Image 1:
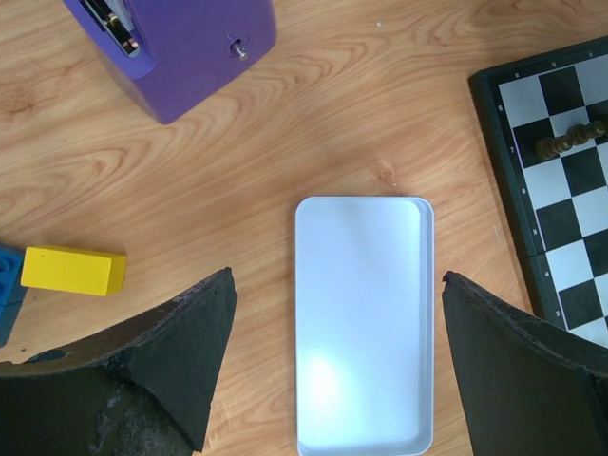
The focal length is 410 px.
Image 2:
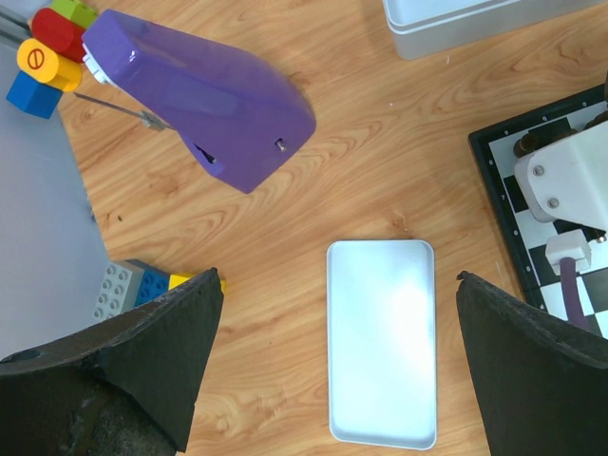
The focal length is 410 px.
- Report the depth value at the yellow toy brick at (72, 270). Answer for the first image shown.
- Maybe 26.7 cm.
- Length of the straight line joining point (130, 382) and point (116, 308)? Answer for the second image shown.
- About 38.8 cm.
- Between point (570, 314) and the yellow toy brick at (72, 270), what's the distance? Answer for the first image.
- Best guess: 34.8 cm.
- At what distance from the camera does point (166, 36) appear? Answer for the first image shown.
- Estimated at 21.5 cm.
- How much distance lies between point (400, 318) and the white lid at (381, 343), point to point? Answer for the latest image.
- That's roughly 3.0 cm.
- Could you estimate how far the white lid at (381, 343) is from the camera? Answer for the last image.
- The white lid at (381, 343) sits about 37.9 cm away.
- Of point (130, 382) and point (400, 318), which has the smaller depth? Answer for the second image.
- Pretty sure it's point (130, 382).
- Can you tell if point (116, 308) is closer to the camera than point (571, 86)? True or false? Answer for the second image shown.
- false
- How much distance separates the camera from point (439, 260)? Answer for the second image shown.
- The depth is 36.6 cm.
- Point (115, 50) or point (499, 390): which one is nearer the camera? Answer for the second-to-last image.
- The nearer one is point (499, 390).
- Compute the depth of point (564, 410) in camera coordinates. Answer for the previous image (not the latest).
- That's 6.6 cm.
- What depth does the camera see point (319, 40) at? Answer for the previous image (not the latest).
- 29.9 cm from the camera.
